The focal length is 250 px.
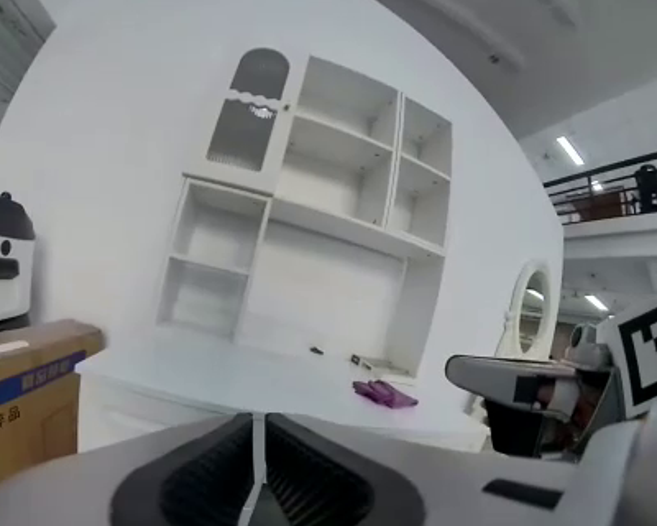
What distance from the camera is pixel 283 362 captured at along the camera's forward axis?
0.729 m

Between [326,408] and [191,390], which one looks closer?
[191,390]

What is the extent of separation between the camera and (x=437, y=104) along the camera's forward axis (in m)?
1.383

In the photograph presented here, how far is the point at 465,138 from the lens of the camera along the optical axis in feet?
4.701

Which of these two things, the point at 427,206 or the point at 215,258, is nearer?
the point at 215,258

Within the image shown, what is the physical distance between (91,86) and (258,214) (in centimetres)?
109.4

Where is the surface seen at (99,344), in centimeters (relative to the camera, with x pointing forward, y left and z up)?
(61.7, 81.8, -28.5)

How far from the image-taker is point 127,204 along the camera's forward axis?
2.539 ft

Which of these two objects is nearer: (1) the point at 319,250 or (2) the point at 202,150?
(2) the point at 202,150

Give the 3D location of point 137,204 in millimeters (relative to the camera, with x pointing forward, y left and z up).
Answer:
(789, 736, 260)

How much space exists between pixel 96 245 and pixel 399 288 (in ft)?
4.382

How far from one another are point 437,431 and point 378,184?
0.828 metres

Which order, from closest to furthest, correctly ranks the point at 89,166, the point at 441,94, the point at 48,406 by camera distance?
the point at 48,406 < the point at 89,166 < the point at 441,94

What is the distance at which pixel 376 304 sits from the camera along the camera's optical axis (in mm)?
1131

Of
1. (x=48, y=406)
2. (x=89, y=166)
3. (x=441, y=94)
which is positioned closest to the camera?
(x=48, y=406)

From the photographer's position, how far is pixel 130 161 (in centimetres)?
78.8

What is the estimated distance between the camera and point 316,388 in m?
0.578

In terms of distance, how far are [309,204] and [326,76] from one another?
23.93 inches

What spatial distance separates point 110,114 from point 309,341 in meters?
1.357

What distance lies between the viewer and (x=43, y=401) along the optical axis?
31.4 centimetres

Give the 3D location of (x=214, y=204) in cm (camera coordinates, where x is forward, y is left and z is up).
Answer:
(86.4, 41.8, 23.2)

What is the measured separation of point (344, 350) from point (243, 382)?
64.5 centimetres

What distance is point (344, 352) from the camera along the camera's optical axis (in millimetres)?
1058
